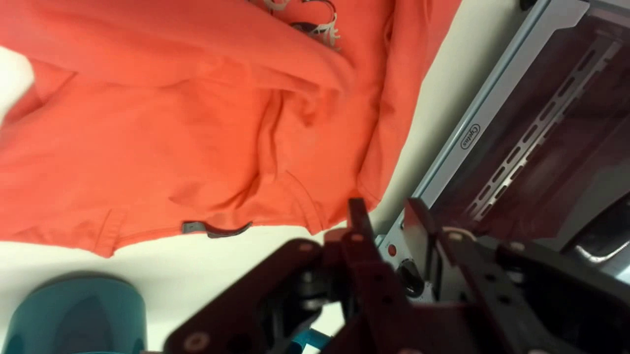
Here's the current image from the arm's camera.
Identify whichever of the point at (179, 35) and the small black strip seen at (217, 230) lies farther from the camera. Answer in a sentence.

Comparing the point at (179, 35) with the small black strip seen at (217, 230), the object at greater depth is the small black strip seen at (217, 230).

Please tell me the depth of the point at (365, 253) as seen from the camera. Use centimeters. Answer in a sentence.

The point at (365, 253) is at a depth of 11.6 centimeters.

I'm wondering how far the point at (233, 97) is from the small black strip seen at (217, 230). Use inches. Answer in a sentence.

The actual distance between the small black strip seen at (217, 230) and the point at (233, 97) is close to 5.5 inches.

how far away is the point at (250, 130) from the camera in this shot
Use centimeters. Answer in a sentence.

From where the picture was taken, the point at (250, 130) is about 29.6 centimeters away.

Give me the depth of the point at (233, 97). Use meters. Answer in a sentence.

The point at (233, 97) lies at roughly 0.271 meters from the camera.

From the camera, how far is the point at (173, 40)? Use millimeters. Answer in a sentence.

The z-distance from the camera to the point at (173, 40) is 216 millimeters.

